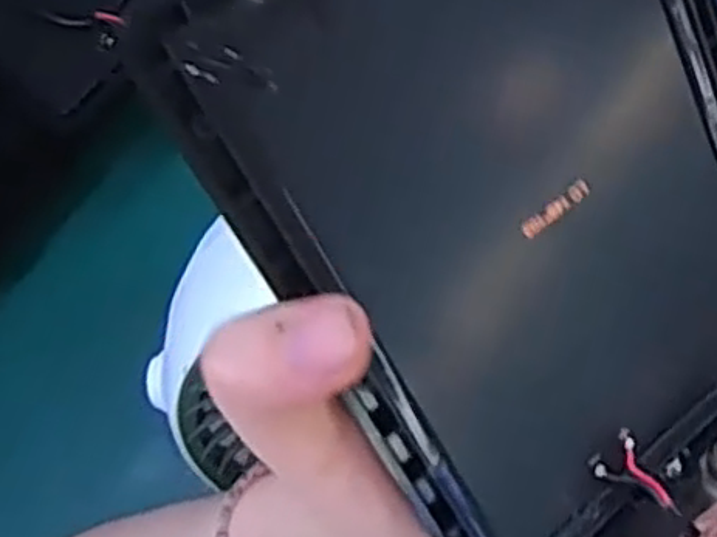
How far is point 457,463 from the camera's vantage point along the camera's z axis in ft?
0.671

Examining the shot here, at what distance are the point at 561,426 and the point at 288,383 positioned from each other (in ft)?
0.265

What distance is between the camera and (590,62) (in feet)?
0.635

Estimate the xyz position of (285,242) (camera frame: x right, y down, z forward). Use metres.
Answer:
(-0.012, -0.005, 0.170)

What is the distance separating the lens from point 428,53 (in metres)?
0.175

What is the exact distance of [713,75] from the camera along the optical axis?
20.2 centimetres

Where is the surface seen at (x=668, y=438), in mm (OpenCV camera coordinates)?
(79, 43, 227)

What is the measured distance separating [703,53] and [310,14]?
0.096 meters

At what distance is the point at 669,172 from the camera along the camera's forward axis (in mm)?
210

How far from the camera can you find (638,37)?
19.5cm

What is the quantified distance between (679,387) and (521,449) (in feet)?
0.152

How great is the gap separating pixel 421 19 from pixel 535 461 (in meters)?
0.106

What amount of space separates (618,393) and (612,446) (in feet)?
0.042

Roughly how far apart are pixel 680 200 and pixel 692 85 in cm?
2.8

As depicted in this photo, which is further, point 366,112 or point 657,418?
point 657,418

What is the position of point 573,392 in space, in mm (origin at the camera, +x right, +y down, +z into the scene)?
(52, 29, 216)

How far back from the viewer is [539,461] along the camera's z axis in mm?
216

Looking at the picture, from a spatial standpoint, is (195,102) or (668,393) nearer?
(195,102)

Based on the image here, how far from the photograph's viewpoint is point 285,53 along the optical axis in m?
0.161

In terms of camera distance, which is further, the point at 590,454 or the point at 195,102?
the point at 590,454

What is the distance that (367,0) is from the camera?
0.165 m
